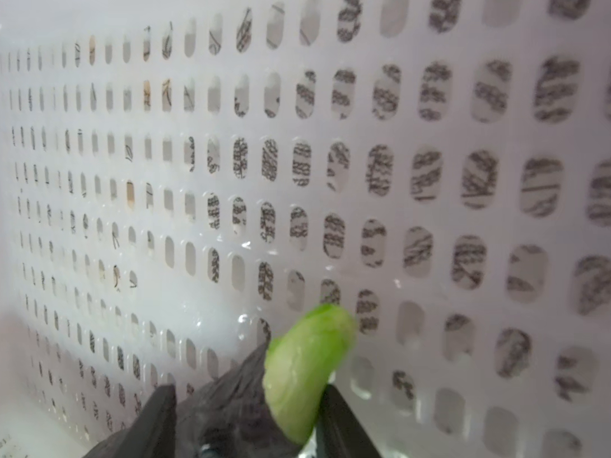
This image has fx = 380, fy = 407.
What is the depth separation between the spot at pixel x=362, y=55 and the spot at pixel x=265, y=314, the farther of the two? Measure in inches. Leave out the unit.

1

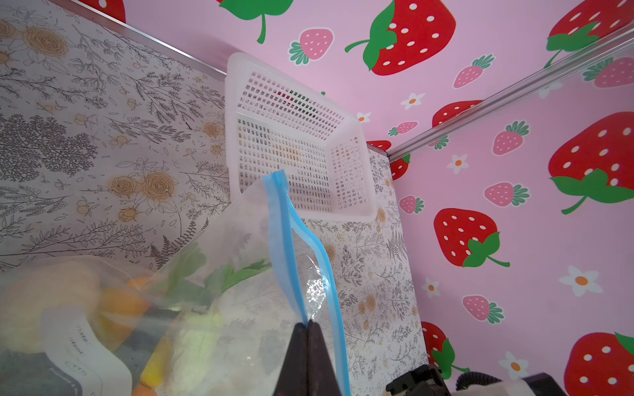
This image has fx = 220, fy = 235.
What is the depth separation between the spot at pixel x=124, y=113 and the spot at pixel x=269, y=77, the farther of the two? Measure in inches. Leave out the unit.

3

